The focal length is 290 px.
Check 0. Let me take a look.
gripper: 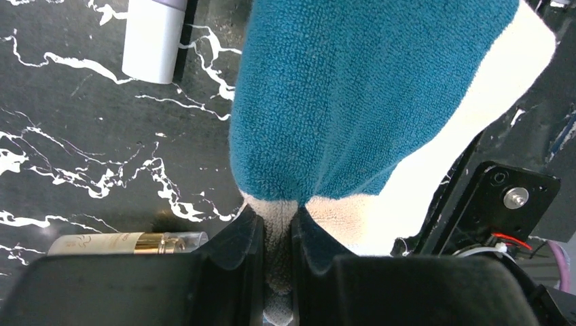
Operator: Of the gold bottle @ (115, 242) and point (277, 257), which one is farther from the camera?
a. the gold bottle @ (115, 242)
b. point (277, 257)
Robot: a.
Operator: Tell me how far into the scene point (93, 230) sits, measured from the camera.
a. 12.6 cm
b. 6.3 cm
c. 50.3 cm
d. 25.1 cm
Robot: d.
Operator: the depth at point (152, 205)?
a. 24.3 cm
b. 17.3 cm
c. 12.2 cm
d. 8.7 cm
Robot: a.
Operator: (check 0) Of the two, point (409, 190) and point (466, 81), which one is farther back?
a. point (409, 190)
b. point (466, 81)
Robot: a.
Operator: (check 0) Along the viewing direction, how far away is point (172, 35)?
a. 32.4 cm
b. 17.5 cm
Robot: b.
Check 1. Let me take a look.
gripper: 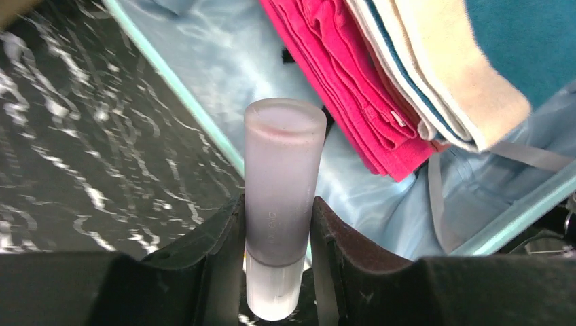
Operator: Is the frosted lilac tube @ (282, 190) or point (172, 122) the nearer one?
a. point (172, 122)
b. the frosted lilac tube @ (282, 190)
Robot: b.
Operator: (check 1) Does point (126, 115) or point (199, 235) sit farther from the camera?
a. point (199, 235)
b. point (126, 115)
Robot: b.
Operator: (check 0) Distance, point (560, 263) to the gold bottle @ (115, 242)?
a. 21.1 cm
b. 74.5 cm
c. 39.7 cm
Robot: c.
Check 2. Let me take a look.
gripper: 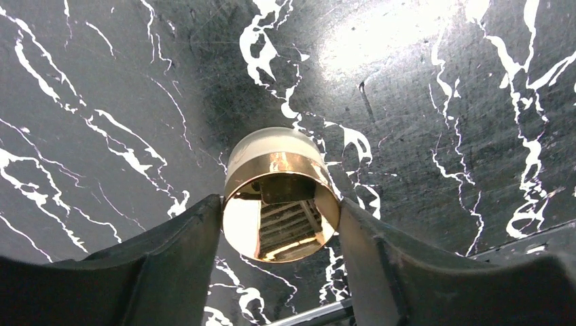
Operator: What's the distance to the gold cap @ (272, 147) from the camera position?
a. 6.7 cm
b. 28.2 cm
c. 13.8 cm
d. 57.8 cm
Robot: c.
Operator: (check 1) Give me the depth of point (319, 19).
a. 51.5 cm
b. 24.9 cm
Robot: b.
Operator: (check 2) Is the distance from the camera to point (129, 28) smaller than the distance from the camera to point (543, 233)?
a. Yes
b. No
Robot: a.
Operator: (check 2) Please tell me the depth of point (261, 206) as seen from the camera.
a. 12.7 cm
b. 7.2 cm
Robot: a.
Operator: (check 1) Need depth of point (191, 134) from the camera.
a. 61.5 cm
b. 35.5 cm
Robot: b.
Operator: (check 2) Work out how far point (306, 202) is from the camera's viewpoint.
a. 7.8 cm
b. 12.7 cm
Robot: b.
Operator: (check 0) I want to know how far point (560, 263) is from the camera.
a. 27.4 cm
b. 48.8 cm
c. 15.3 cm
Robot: a.
